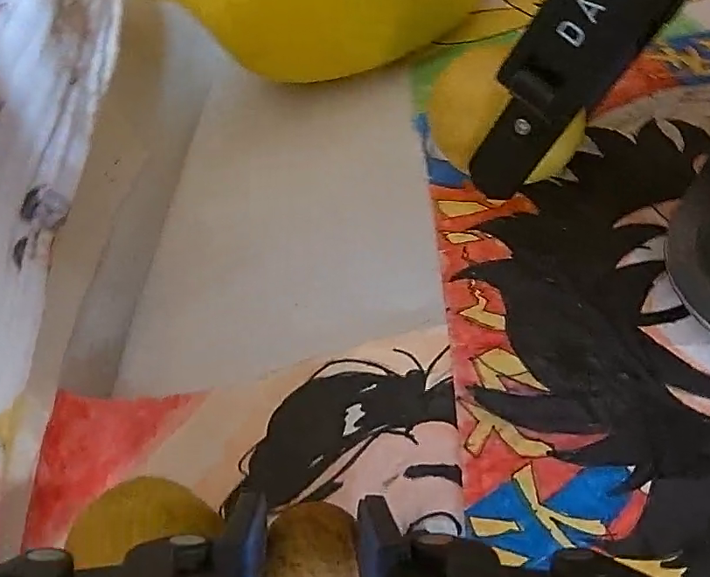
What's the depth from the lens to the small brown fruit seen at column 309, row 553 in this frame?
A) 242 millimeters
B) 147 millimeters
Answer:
B) 147 millimeters
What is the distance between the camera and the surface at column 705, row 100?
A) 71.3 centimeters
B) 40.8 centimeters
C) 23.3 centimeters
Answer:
C) 23.3 centimeters
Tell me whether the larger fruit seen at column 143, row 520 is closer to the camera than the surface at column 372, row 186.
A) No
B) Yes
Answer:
B) Yes
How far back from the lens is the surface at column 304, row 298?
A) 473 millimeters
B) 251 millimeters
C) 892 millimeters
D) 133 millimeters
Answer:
B) 251 millimeters
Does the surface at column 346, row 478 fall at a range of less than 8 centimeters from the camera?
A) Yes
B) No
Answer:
B) No
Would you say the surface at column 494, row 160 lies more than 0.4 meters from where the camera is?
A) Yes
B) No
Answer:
B) No
